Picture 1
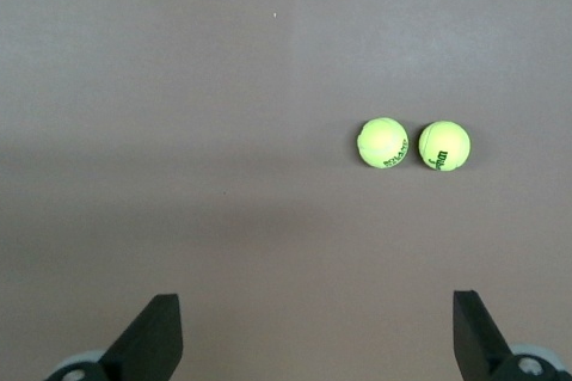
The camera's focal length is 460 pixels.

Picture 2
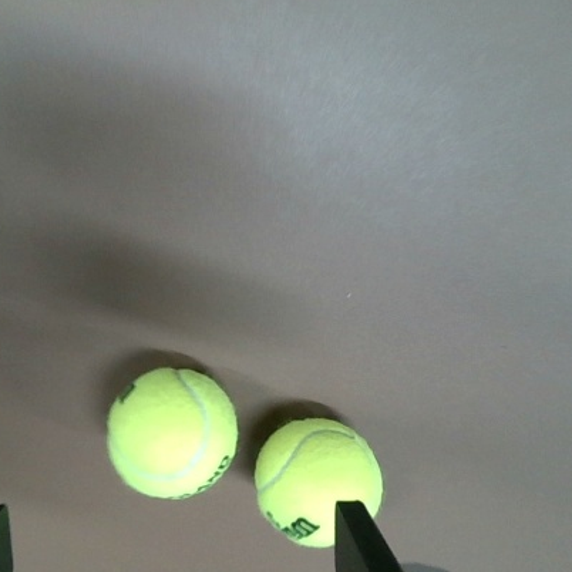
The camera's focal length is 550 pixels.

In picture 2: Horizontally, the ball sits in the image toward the left.
